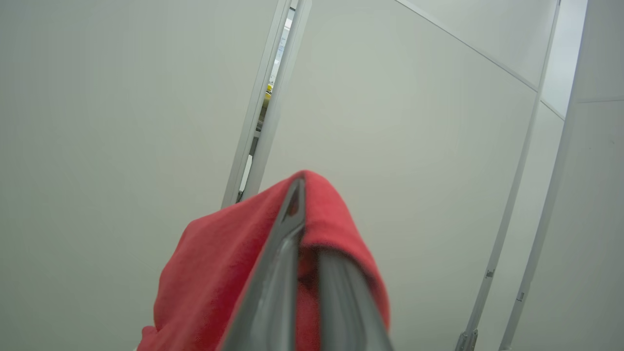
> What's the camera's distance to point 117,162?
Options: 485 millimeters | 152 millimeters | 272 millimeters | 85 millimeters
485 millimeters
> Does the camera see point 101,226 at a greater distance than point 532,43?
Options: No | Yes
No
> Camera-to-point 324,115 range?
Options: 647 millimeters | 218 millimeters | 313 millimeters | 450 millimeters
647 millimeters
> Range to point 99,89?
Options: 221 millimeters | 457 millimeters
457 millimeters
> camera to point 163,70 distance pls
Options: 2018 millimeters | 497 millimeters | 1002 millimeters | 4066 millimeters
497 millimeters
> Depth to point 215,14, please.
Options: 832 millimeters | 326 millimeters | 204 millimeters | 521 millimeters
521 millimeters
